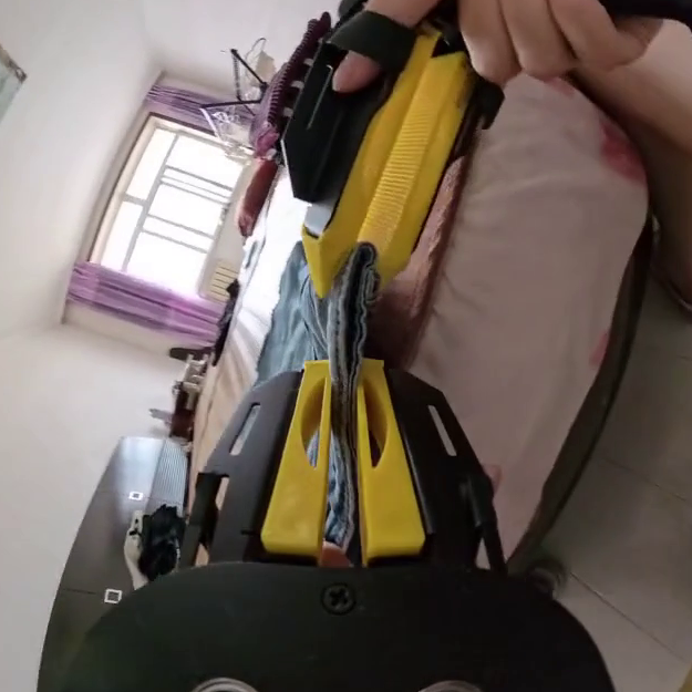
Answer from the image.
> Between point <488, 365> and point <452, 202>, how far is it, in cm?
Roughly 17.0 centimetres.
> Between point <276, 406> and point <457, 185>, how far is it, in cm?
Roughly 28.8 centimetres.
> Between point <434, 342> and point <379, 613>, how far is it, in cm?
Roughly 24.0 centimetres.
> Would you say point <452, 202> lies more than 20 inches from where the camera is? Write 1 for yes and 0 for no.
0
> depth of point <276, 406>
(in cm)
I'd say 9.6 centimetres.
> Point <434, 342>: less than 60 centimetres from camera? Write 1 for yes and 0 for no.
1
